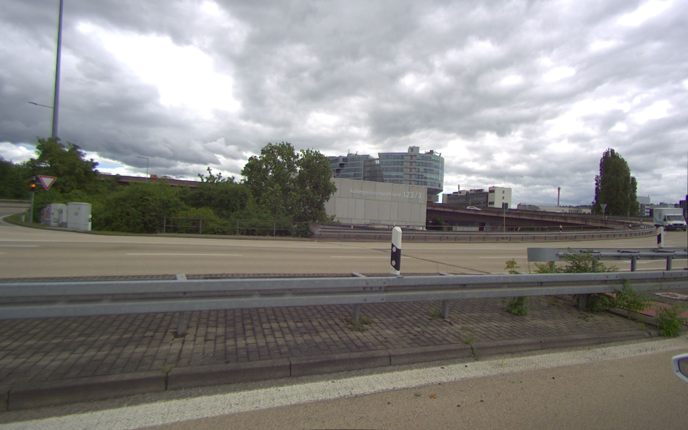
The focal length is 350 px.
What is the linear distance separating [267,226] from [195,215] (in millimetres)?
5258

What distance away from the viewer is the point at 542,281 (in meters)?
5.08

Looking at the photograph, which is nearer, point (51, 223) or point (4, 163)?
point (51, 223)

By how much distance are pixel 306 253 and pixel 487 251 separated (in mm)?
8361

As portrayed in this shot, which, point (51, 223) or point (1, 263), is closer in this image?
point (1, 263)

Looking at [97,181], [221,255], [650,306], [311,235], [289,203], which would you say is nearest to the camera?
[650,306]

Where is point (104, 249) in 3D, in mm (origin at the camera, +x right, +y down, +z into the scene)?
(-7099, 905, 10357)

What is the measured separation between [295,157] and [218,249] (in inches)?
1959

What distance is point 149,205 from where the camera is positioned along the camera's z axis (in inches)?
951

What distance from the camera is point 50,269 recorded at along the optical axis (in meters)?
7.08

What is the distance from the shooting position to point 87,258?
8735 mm

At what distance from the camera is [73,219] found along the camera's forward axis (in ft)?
79.0

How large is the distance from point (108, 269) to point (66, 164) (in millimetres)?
30945

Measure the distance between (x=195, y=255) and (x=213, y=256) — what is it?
1.73ft

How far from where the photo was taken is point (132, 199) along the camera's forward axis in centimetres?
2447

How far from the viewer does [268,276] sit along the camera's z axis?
21.8 ft

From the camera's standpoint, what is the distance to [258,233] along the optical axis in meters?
25.1

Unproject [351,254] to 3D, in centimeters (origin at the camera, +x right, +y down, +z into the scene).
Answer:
(17, 123, 1231)

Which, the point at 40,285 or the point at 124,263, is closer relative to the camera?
the point at 40,285

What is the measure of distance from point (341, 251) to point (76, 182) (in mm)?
30845

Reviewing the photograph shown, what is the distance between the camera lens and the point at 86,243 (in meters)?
11.4

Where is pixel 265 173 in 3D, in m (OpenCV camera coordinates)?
(-12.59, -6.50, 54.56)

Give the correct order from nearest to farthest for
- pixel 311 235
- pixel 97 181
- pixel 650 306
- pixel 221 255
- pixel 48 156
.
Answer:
pixel 650 306
pixel 221 255
pixel 311 235
pixel 48 156
pixel 97 181
